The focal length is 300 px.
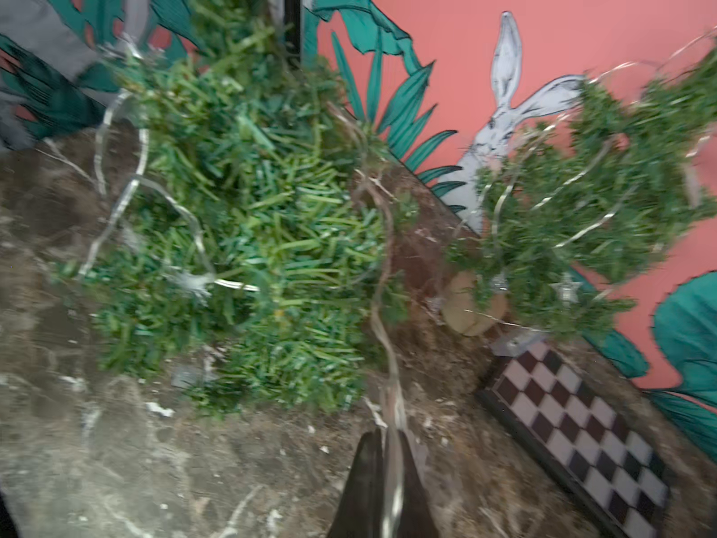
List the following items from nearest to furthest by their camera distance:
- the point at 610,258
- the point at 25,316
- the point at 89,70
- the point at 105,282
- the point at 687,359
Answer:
the point at 105,282
the point at 610,258
the point at 25,316
the point at 687,359
the point at 89,70

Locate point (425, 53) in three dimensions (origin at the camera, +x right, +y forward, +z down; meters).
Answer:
(0.120, 0.538, -0.357)

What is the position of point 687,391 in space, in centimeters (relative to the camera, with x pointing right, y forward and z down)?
(55.2, 46.3, 19.1)

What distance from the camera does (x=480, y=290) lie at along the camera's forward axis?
1.029 feet

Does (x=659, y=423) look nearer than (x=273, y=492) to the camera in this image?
No

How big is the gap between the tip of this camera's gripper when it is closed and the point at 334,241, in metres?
0.084

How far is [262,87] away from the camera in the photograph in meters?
0.125

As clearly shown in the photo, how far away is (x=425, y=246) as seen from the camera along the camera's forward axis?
56.1 centimetres

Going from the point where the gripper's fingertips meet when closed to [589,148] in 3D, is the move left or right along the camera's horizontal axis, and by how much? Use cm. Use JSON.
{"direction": "right", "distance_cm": 19.3}

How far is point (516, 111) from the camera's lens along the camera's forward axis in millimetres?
471

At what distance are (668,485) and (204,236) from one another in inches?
25.38

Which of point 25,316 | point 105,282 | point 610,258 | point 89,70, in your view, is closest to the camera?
point 105,282

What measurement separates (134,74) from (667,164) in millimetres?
340

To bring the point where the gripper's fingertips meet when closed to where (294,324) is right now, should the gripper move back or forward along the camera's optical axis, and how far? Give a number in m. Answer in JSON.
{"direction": "forward", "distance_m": 0.101}

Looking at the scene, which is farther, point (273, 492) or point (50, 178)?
point (50, 178)

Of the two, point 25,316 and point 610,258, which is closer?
point 610,258

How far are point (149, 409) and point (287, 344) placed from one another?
281mm

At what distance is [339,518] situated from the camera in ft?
0.200

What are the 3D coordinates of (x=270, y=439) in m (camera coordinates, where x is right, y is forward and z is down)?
(-0.106, 0.374, 0.196)

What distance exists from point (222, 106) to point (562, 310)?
324 millimetres

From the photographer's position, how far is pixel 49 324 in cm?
39.9

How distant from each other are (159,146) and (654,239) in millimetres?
359

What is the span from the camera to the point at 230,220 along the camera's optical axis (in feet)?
0.491

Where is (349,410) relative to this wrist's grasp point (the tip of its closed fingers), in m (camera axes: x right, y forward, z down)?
(-0.018, 0.310, 0.126)

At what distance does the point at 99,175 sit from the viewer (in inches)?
20.15

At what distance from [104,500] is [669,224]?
594 millimetres

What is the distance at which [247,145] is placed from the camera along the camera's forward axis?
0.134 metres
